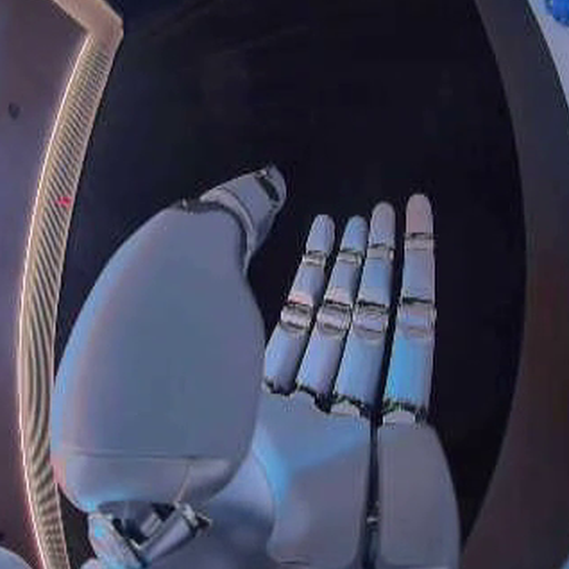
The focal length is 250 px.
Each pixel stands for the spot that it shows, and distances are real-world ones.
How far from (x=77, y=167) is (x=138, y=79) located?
541mm

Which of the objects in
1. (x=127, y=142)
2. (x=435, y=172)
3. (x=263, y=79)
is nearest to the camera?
(x=435, y=172)

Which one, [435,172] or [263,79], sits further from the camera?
[263,79]

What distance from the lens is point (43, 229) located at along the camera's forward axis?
83.2 centimetres

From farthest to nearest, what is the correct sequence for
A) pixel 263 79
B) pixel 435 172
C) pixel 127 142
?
pixel 127 142 → pixel 263 79 → pixel 435 172

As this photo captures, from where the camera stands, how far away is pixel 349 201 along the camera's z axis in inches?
21.61

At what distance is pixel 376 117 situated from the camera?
53.4cm

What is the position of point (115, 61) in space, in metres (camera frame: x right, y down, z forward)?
(-0.983, -1.069, 0.953)

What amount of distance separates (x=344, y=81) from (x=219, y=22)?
0.592 m

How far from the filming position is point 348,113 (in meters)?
0.556

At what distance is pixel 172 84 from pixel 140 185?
360mm

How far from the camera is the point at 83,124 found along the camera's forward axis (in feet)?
2.976

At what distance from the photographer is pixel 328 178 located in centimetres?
56.8

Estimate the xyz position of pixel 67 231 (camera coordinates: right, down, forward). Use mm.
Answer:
(-1182, -205, 962)

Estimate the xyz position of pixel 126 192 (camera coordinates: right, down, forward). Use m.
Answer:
(-0.638, -0.294, 0.813)

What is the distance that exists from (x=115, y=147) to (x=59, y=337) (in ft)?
2.995

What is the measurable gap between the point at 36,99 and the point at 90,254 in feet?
2.456

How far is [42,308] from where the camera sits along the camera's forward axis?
877 mm

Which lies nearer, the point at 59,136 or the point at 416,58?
the point at 416,58

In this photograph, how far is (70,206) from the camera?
952mm

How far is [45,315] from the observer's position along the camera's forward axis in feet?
2.959

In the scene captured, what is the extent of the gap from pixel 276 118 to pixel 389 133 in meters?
0.308

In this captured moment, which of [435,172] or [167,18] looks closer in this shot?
[435,172]
